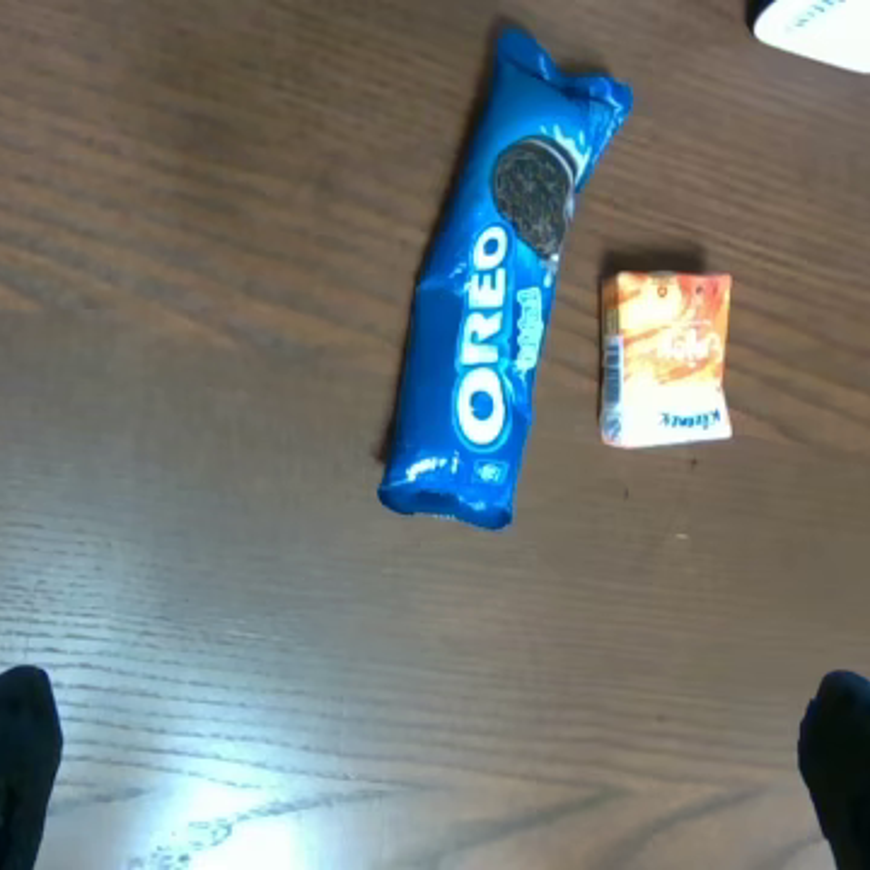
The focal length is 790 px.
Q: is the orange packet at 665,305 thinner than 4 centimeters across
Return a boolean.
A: false
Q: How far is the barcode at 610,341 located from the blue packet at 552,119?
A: 9.4 centimeters
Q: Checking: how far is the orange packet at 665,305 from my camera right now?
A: 33.1 centimeters
